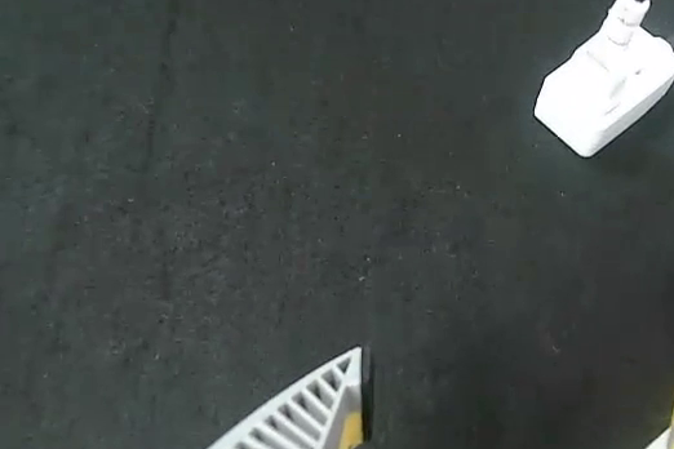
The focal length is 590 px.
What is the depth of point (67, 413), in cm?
18.1
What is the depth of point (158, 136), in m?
0.22
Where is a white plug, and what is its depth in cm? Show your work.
Pixel: (621, 71)
Edge pixels: (560, 137), (650, 35)
Apparent size = sqrt((650 - 560)^2 + (137 - 35)^2) = 136 px
Real size: about 4.8 cm
Depth = focal length * real size / apparent size = 590 * 4.8 / 136 = 20.8 cm
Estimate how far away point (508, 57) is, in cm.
23.5
